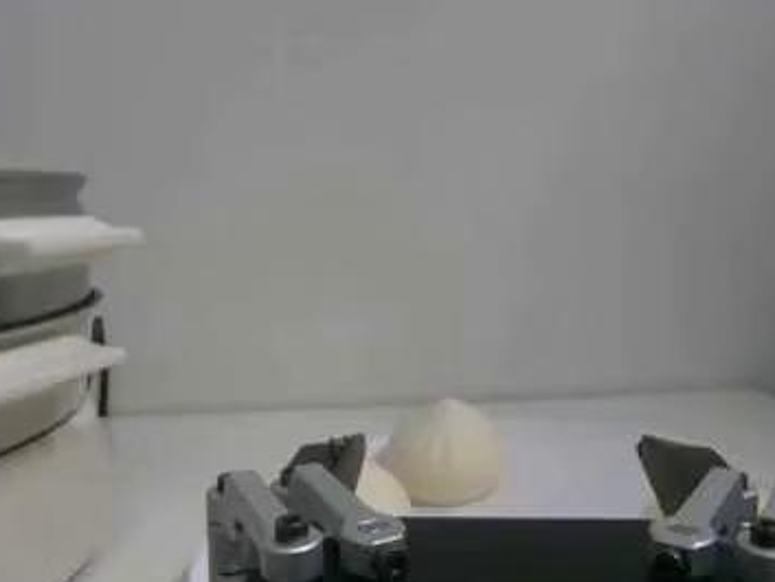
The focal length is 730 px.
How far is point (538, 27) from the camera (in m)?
0.614
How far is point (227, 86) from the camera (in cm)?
62.6
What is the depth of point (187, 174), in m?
0.637
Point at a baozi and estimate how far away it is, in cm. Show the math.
Location: (442, 451)
Endpoints: (413, 416), (481, 497)
Apparent size = √((481 - 413)² + (497 - 416)²) = 106 px
Actual size ≈ 6.6 cm
Depth = focal length × actual size / apparent size = 730 × 6.6 / 106 = 45.5 cm
